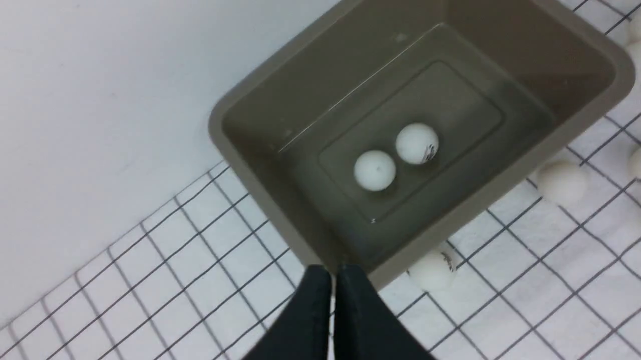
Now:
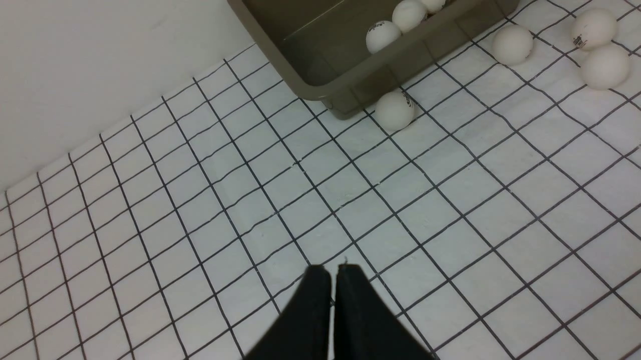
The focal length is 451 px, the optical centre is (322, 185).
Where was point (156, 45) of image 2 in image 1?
[131, 186]
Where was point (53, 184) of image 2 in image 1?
[33, 344]
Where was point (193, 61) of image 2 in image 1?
[176, 185]
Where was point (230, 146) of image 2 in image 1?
[237, 298]
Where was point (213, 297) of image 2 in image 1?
out of view
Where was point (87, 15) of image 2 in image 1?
[42, 189]
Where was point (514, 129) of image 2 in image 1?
[572, 291]
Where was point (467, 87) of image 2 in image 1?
[511, 228]
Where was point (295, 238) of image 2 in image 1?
out of view
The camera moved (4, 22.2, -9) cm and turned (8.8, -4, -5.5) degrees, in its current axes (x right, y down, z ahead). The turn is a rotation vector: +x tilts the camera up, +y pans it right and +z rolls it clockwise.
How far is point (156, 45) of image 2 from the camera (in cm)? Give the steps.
Same point in image 1: (131, 186)
Lens distortion: small
With the camera's turn undone = (131, 186) rotated by (-8.8, 4, 5.5) degrees = (163, 238)
Shift in y = 238 − 45 = 193 px
Pixels from centre = 238 − 185 = 53 px
Depth = (focal length × move down − pixels from centre × move ahead) ÷ shift = (451 × 22.2 − 53 × (-9)) ÷ 193 = (10012.2 − (-477)) ÷ 193 = 10489.2 ÷ 193 = 54.3 cm
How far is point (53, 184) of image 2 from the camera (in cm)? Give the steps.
Same point in image 1: (33, 344)
Lens distortion: small
With the camera's turn undone = (33, 344) rotated by (-8.8, 4, 5.5) degrees = (42, 389)
Shift in y = 389 − 184 = 205 px
Pixels from centre = 389 − 185 = 204 px
Depth = (focal length × move down − pixels from centre × move ahead) ÷ shift = (451 × 22.2 − 204 × (-9)) ÷ 205 = (10012.2 − (-1836)) ÷ 205 = 11848.2 ÷ 205 = 57.8 cm
